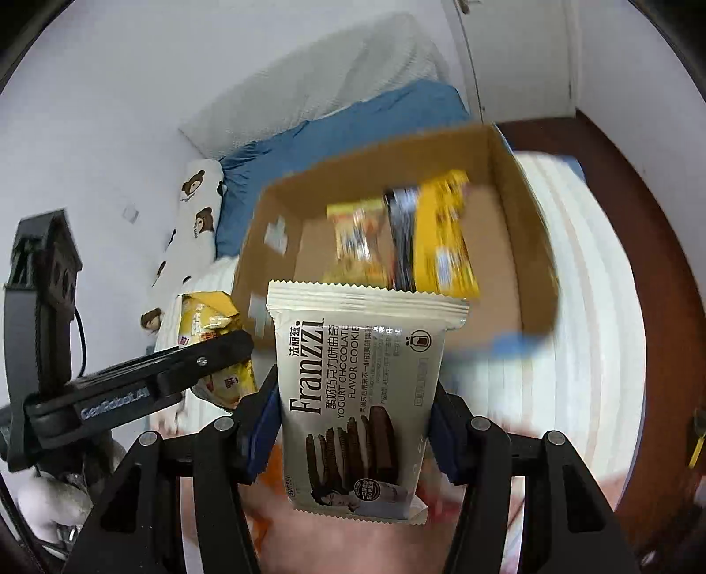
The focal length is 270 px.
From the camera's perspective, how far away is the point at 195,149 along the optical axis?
126.2 centimetres

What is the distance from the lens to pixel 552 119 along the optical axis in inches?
43.36

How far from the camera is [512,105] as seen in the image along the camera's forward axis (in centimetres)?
111.3

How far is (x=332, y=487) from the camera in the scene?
0.091 m

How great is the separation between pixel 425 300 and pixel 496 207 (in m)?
0.269

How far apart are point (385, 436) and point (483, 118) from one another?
1772 mm

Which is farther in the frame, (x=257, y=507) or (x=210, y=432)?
(x=257, y=507)

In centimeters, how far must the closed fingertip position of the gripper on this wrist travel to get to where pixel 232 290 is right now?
20.0

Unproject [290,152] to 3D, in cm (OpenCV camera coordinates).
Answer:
(-29.7, -67.9, 112.1)

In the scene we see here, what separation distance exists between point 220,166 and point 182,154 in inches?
11.43

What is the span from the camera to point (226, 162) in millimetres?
1288

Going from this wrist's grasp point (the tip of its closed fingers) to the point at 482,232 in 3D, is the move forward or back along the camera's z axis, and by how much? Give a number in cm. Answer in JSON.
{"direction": "forward", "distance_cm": 15.3}

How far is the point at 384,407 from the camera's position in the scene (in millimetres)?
91

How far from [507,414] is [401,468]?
0.163 metres

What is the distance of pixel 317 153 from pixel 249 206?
1.211 feet

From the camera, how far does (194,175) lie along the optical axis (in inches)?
44.96

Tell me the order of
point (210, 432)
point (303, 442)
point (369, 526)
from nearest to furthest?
point (210, 432) < point (303, 442) < point (369, 526)

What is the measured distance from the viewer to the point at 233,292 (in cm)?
27.3

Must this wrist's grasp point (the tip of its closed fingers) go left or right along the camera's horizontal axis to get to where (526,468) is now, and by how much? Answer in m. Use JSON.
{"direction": "right", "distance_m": 0.051}

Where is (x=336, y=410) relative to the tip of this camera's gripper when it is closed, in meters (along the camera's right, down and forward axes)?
(-0.007, 0.004, -0.037)

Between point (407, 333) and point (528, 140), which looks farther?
point (528, 140)

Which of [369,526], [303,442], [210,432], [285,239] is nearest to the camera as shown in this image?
[210,432]

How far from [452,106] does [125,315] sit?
1.572m

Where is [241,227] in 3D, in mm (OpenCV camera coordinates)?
(-467, -295, 1044)

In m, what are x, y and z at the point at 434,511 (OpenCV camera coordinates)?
(0.076, 0.199, 0.191)

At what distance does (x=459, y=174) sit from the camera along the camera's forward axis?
0.968 ft
